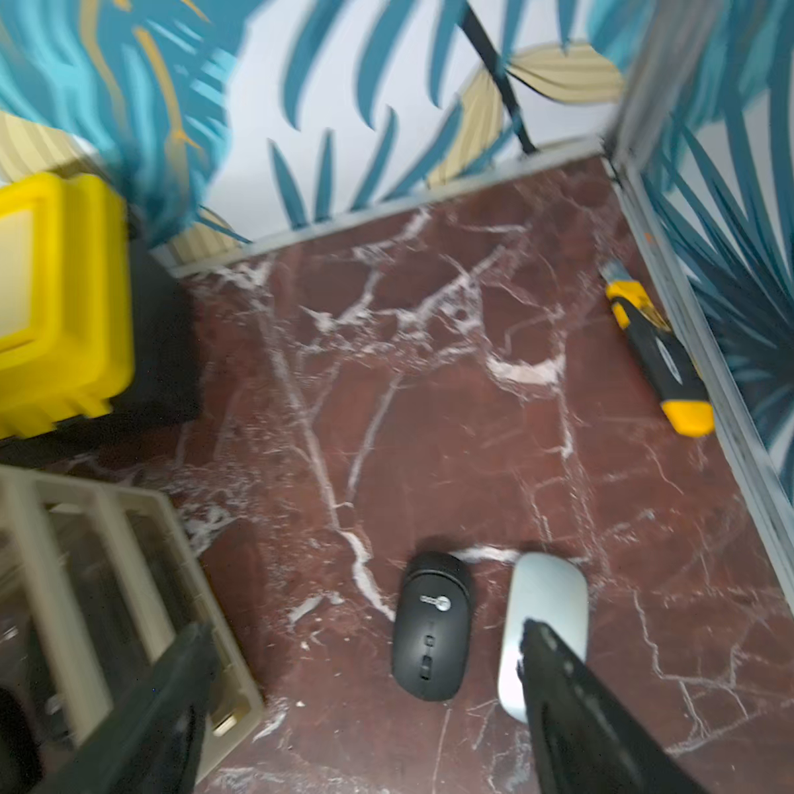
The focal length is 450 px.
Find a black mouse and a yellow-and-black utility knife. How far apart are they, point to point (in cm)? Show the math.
Black mouse: pixel (434, 607), depth ≈ 33.9 cm
Yellow-and-black utility knife: pixel (654, 343), depth ≈ 36.9 cm
Offset across the image ≈ 26.7 cm
Depth offset = 36.9 − 33.9 = 3.0 cm
Total distance = √(offset across the image² + depth offset²) = √(26.7² + 3.0²) = 26.9 cm
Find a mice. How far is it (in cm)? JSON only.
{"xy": [548, 583], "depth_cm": 33.9}
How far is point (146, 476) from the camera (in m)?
0.449
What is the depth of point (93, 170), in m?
0.407
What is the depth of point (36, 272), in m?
0.307
